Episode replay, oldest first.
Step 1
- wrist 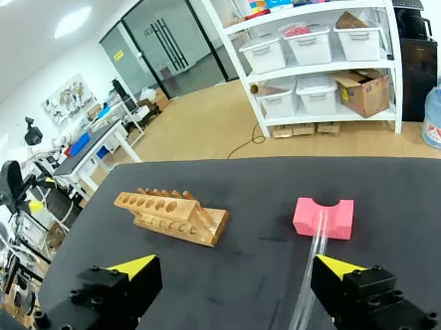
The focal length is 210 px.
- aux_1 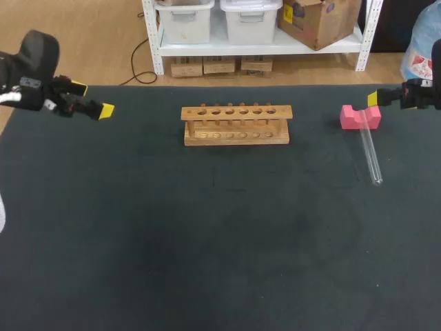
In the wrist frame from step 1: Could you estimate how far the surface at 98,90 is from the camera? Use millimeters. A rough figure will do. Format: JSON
{"estimate_mm": 4083}
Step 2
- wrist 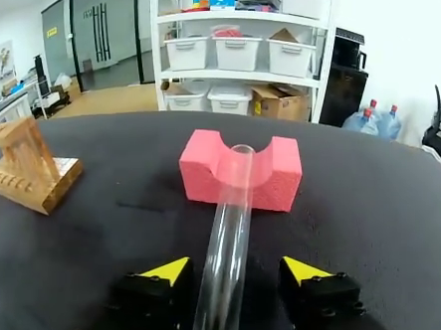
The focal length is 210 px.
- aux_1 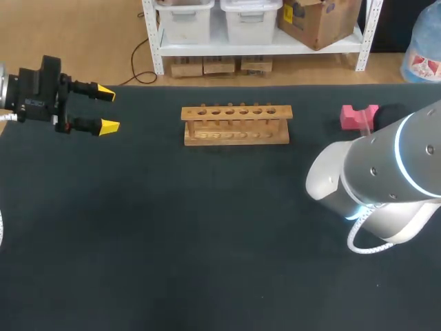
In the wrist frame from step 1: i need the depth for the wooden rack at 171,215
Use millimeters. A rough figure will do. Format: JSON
{"estimate_mm": 303}
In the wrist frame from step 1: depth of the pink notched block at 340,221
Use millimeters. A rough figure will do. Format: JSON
{"estimate_mm": 225}
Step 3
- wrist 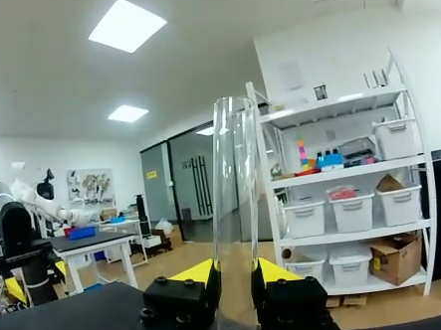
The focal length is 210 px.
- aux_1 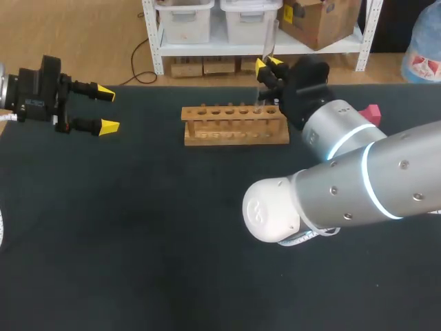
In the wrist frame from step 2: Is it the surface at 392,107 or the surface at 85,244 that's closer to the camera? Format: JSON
{"estimate": "surface at 85,244"}
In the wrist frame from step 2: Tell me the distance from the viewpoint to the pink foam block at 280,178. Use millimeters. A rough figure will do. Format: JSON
{"estimate_mm": 131}
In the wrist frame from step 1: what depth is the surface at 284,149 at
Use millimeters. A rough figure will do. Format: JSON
{"estimate_mm": 1614}
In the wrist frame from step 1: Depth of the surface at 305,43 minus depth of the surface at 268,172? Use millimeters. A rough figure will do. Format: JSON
{"estimate_mm": 675}
